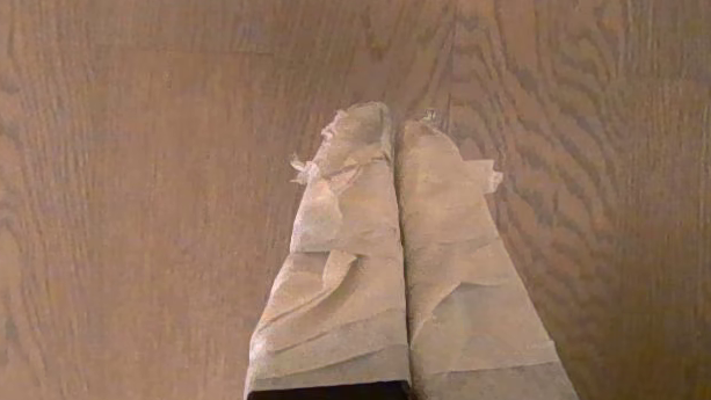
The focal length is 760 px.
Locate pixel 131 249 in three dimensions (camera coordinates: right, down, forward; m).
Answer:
(-0.168, 0.037, 0.558)

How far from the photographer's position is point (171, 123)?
54.5cm

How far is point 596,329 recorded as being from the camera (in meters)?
0.578

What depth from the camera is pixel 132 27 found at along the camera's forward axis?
534 millimetres

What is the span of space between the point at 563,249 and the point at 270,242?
0.216 m

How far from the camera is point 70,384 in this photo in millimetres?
572

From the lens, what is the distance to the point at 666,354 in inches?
22.93

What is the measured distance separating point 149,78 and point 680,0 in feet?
1.263

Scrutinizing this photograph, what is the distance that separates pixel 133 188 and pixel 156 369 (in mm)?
139

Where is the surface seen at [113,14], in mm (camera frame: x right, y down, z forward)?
(-176, -134, 532)

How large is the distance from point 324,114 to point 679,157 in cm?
26.0

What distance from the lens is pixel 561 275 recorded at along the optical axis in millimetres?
571

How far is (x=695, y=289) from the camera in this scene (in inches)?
22.68

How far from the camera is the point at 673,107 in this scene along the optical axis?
0.555 metres

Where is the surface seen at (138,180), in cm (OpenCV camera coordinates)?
(-16.1, -1.5, 55.1)

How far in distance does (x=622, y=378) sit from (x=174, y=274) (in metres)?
0.345

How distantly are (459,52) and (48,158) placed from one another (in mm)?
311

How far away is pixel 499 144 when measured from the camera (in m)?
0.554
